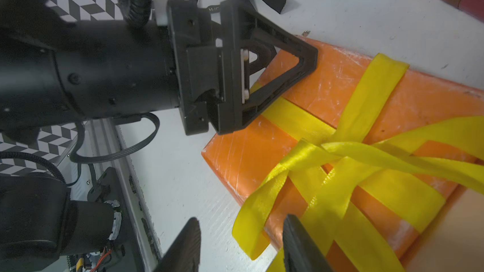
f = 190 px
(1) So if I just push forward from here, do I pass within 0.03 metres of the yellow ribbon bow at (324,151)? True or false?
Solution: false
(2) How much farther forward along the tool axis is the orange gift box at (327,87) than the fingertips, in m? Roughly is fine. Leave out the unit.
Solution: 0.07
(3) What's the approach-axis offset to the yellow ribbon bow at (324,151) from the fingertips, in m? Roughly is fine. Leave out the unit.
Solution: 0.03
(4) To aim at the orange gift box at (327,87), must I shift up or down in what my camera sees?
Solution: up
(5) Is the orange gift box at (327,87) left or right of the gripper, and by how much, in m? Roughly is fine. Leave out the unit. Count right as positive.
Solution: 0.07
